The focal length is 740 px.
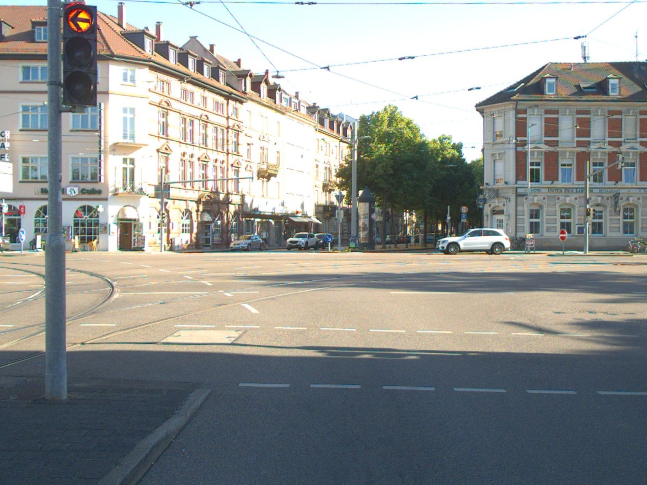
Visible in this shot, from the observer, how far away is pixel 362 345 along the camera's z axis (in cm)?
936

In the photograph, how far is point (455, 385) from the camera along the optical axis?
7183 mm

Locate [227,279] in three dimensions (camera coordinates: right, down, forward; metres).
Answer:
(-2.59, 0.95, 20.17)

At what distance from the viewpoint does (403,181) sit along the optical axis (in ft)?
223

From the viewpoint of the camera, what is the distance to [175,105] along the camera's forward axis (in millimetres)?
63886

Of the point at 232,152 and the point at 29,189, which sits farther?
the point at 232,152

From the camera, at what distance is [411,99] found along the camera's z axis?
77.4ft

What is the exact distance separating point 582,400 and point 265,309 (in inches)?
287

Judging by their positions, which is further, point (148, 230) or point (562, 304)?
point (148, 230)

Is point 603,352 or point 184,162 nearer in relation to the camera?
point 603,352

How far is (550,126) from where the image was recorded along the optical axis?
56933 mm

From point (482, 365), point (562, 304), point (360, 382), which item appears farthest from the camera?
point (562, 304)

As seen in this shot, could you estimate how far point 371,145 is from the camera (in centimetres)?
6703

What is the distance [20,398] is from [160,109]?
57.3m

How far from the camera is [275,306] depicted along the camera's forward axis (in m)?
13.5

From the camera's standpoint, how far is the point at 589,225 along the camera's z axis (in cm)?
5683

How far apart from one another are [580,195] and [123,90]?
36.6 m

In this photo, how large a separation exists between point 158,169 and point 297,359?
5492 centimetres

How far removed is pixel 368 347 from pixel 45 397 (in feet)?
13.1

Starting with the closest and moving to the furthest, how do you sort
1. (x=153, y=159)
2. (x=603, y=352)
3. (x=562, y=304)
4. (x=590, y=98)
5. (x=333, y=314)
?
(x=603, y=352) < (x=333, y=314) < (x=562, y=304) < (x=590, y=98) < (x=153, y=159)

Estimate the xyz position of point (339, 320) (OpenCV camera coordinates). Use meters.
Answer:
(0.25, 1.17, 11.59)

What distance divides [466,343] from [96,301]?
788 cm

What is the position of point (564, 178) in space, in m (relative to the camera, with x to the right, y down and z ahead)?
(19.19, -4.89, 57.84)
